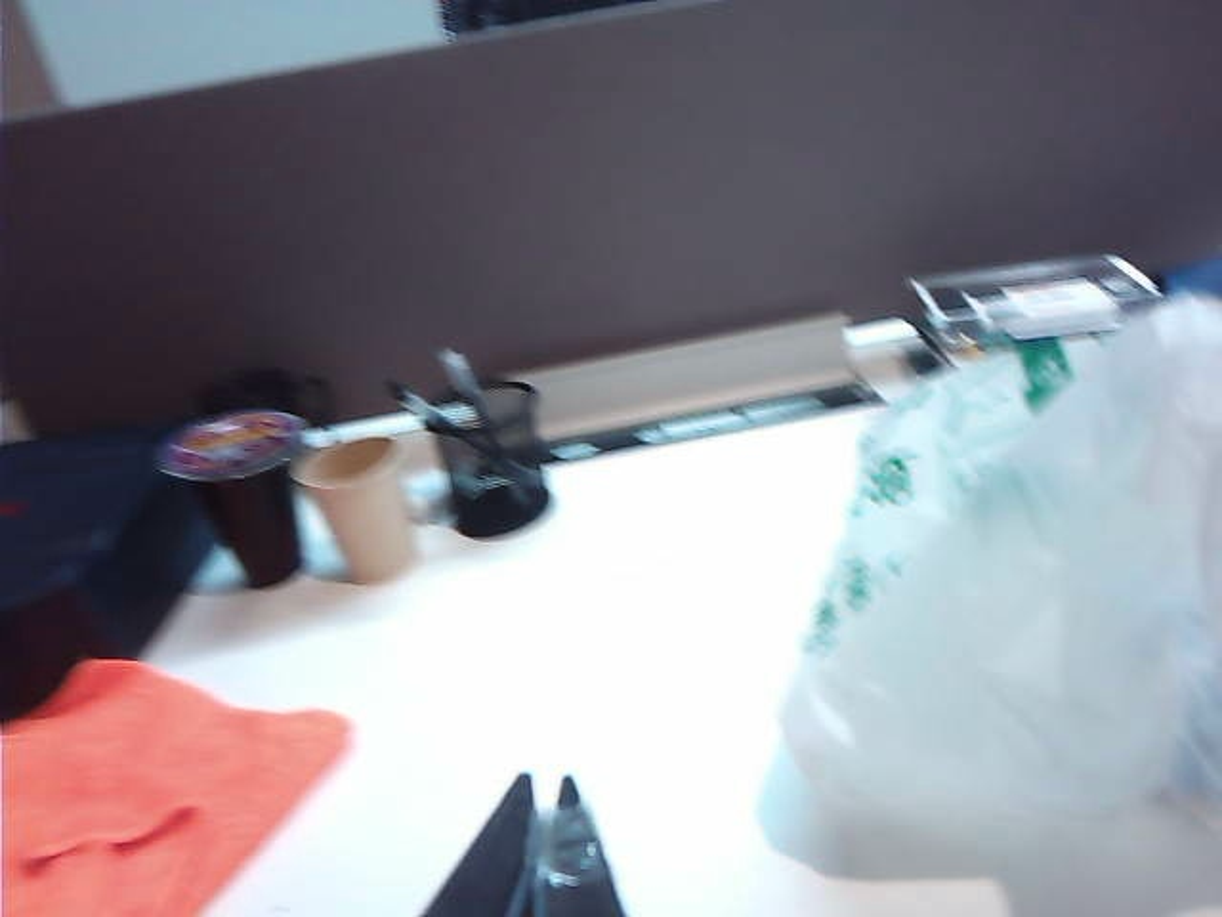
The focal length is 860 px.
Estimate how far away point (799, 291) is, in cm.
84.6
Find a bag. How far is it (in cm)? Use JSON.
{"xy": [1016, 629], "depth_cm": 32.4}
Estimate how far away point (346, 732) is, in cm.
49.2
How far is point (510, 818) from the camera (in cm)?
8.8
